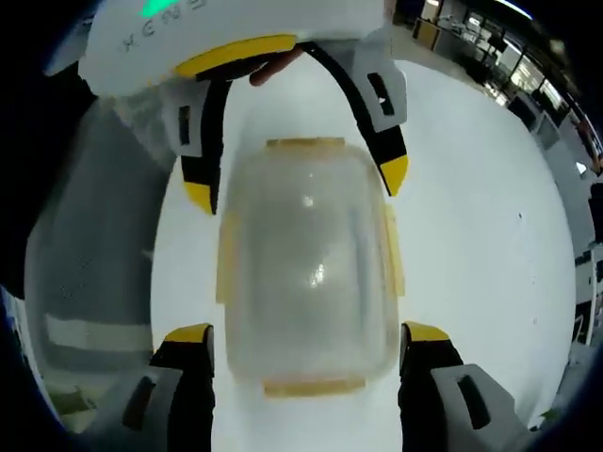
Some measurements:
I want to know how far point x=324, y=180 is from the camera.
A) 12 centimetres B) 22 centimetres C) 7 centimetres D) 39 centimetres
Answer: B)
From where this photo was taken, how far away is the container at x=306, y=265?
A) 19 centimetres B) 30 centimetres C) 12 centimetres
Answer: A)
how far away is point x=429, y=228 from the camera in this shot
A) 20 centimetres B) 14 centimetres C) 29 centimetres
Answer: A)
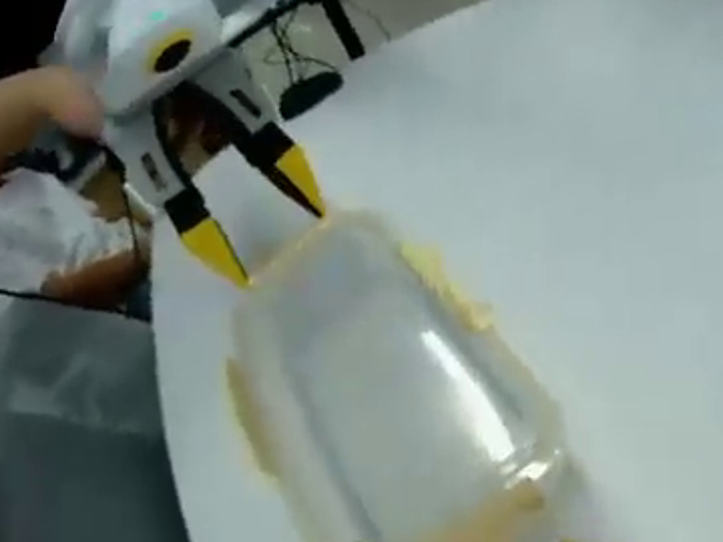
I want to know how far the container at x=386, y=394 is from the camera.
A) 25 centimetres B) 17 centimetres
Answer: A)
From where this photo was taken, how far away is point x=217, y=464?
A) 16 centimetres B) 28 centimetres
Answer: B)
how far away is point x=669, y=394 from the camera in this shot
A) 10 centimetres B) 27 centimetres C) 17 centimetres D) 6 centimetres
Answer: C)
